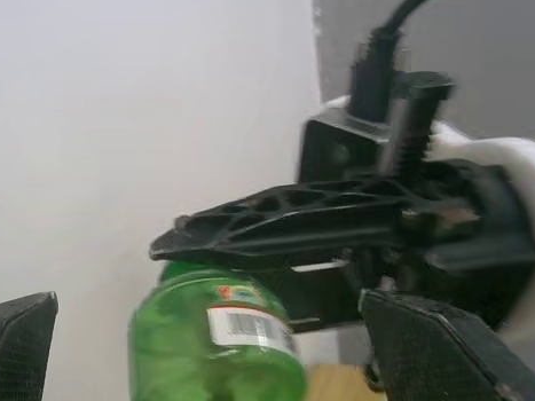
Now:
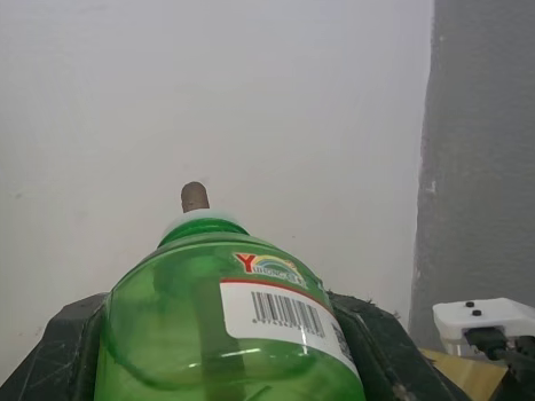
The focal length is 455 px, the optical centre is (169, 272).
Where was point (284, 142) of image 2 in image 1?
[198, 202]
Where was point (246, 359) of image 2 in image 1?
moved
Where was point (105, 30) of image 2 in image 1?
[9, 130]
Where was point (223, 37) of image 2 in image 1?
[128, 115]
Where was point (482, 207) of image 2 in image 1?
hidden
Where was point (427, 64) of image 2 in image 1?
[318, 104]
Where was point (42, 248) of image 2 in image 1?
out of view
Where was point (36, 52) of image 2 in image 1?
out of view
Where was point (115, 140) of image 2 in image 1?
[30, 236]
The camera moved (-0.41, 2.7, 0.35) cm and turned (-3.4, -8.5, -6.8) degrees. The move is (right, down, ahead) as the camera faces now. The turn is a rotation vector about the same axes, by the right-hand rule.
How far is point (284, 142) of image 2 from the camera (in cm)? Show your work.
In image 1: (198, 202)
Lens distortion: small
Without the rotation = (198, 202) rotated by (3.4, 8.5, 6.8) degrees = (278, 180)
Disparity in y = 180 - 142 = 38 px
Pixels from centre = 180 - 272 = -92 px
Depth = (focal length * move down - pixels from centre * move ahead) / disparity = (455 * 2.7 - (-92) * 0.35) / 38 = (1228.5 - (-32.2)) / 38 = 1260.7 / 38 = 33.2 cm
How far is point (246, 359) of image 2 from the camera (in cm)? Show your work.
In image 1: it moved, so can't triangulate
Depth by eye ~ 6.2 cm
